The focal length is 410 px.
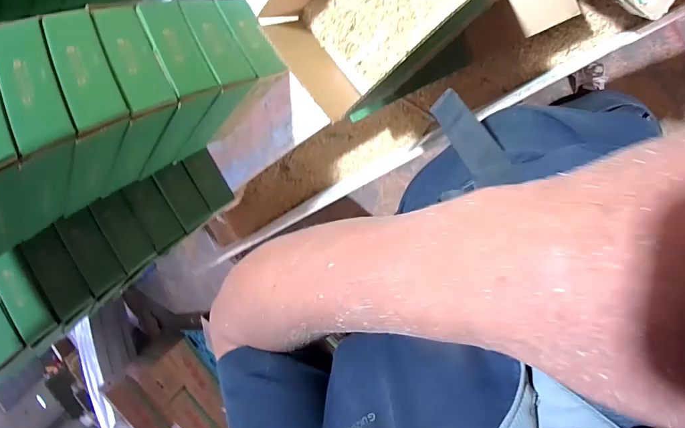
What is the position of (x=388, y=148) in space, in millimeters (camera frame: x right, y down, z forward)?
(98, -142, 876)

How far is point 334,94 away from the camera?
21.89 inches

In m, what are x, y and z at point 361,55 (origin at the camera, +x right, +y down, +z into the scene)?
(0.022, -0.230, 0.572)

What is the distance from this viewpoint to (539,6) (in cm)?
47.9

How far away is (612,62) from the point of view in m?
1.003

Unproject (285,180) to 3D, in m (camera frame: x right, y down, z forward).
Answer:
(-0.151, -0.082, 1.079)

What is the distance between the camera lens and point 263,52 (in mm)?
704

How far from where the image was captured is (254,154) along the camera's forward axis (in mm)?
883

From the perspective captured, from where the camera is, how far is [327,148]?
0.987 metres

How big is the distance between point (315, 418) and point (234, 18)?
68.4 centimetres

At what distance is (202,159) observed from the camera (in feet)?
3.054

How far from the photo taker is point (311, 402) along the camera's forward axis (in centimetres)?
23.8

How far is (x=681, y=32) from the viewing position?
804 mm
